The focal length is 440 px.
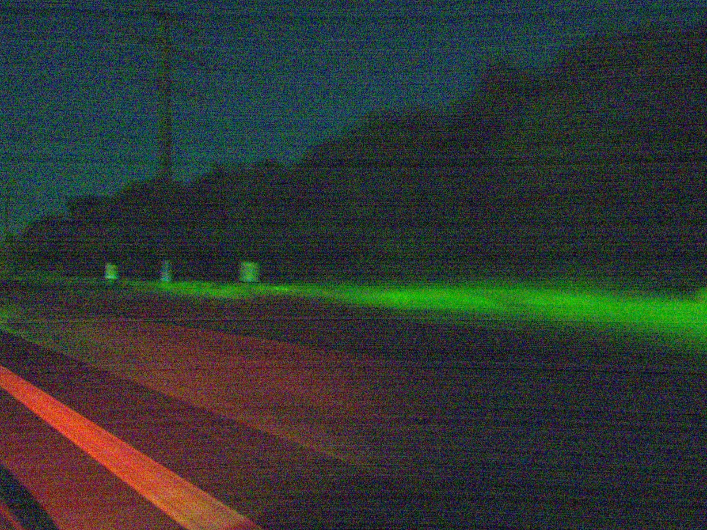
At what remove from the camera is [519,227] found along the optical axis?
80.7ft

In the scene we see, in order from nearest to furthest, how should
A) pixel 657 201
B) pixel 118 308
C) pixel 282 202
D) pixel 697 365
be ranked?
pixel 697 365, pixel 118 308, pixel 657 201, pixel 282 202

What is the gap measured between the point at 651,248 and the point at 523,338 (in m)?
24.3

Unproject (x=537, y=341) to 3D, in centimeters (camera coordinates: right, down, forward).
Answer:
(124, 50, 296)

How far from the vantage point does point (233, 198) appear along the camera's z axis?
150 ft

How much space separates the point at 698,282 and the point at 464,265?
11.9 metres

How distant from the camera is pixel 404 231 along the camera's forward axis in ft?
99.5

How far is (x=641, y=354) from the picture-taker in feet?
9.71

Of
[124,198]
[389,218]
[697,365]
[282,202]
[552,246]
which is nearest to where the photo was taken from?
[697,365]

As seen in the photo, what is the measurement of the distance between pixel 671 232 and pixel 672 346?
25588 millimetres

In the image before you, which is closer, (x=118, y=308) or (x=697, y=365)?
(x=697, y=365)

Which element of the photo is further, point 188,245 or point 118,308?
point 188,245

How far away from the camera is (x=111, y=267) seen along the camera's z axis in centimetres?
5898

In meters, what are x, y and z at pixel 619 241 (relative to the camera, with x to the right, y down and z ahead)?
(14.10, -1.23, 23.23)

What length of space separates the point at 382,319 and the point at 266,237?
83.7ft

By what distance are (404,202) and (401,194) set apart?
5883 millimetres

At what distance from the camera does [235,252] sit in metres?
41.2

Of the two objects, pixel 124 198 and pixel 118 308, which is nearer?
pixel 118 308

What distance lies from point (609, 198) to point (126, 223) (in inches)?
2158

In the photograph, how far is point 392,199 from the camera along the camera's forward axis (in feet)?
96.7

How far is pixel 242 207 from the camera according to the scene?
36706mm

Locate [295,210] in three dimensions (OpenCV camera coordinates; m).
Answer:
(-4.99, -4.53, 37.96)

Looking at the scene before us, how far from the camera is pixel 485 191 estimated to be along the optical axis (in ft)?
97.8
